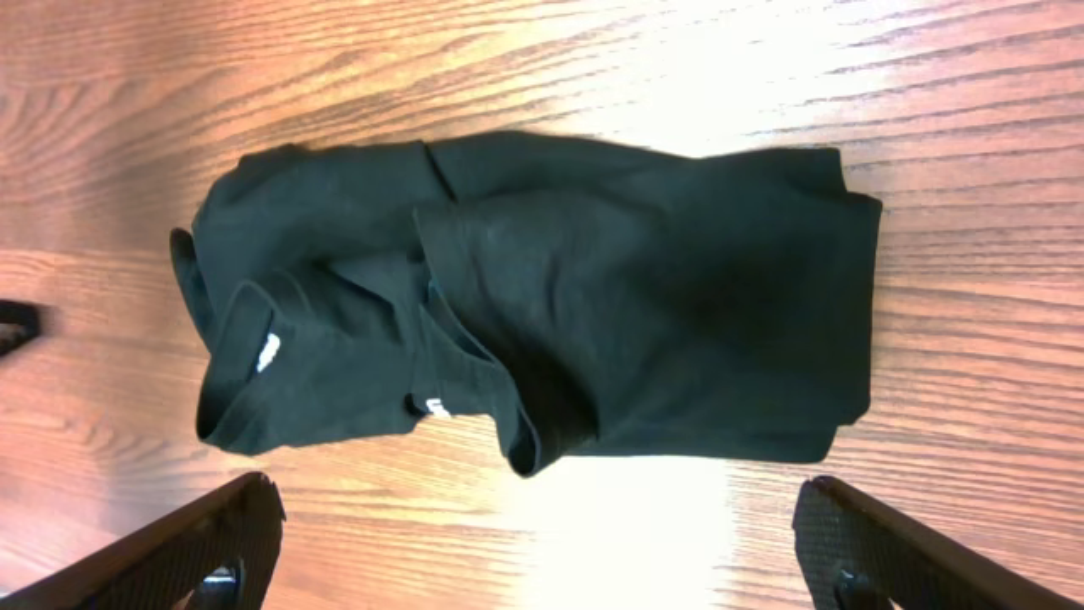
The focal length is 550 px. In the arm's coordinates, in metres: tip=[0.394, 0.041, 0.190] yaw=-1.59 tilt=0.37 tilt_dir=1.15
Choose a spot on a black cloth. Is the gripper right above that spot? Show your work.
Black cloth: pixel (603, 293)
Spot straight below the gripper: (665, 278)
Offset right in the picture ≈ -0.027 m
Offset up in the picture ≈ -0.008 m
Picture right, in the arm's axes = (cos(yaw), sin(yaw)) = (cos(-1.59), sin(-1.59)) = (-0.019, -1.000)
Picture up, in the arm's axes = (-sin(yaw), cos(yaw)) = (1.000, -0.019)
Move = offset right × picture right + offset up × picture up = -0.027 × (-0.019, -1.000) + (-0.008) × (1.000, -0.019) = (-0.007, 0.027) m
New position = tip + move = (0.394, 0.041) + (-0.007, 0.027) = (0.387, 0.068) m
Distance to move = √((-0.007)² + 0.027²) = 0.028 m
Lined up (within 0.02 m)? 0.028 ≥ 0.02, so no
